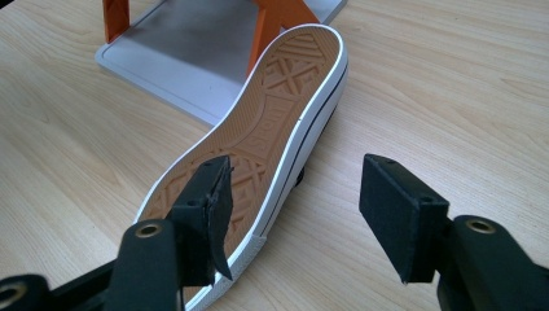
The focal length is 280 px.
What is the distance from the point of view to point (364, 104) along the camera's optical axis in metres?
0.275

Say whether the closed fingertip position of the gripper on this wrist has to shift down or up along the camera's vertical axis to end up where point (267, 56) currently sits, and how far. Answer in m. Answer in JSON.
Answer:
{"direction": "up", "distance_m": 0.087}

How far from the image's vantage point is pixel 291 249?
0.218 metres

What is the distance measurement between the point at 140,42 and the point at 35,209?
0.757 feet

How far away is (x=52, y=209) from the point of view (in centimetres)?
26.9

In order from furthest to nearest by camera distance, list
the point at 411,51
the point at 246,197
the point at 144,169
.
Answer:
the point at 411,51 → the point at 144,169 → the point at 246,197

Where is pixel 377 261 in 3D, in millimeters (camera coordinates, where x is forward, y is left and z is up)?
(206, -76, -78)

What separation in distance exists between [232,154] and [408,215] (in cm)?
14.2

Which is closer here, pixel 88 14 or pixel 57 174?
pixel 57 174

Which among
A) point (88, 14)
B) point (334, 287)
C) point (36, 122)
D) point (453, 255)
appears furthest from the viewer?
point (88, 14)

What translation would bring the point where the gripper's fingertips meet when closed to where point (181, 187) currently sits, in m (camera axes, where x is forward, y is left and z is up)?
(0.089, 0.075, -0.016)

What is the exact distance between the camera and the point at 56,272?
0.778 ft

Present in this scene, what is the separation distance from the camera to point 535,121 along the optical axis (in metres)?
0.241

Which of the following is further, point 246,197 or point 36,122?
point 36,122

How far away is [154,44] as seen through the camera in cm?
36.1

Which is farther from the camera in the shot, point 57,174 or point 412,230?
point 57,174

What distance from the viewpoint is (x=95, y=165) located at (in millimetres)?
288

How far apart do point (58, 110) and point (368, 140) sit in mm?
357

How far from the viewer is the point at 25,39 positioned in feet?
1.403

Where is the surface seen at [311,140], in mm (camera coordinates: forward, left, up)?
(204, -27, 11)

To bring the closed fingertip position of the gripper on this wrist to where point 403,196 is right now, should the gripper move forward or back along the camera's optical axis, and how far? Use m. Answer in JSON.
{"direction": "back", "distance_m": 0.037}

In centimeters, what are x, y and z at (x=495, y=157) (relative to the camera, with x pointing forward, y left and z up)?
(23.0, -18.3, -0.2)

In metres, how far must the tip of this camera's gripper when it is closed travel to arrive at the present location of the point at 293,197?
0.130

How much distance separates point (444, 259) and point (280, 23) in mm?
241

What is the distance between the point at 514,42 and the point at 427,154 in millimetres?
169

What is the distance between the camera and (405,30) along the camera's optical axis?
31.7 cm

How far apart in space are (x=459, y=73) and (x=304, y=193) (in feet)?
0.649
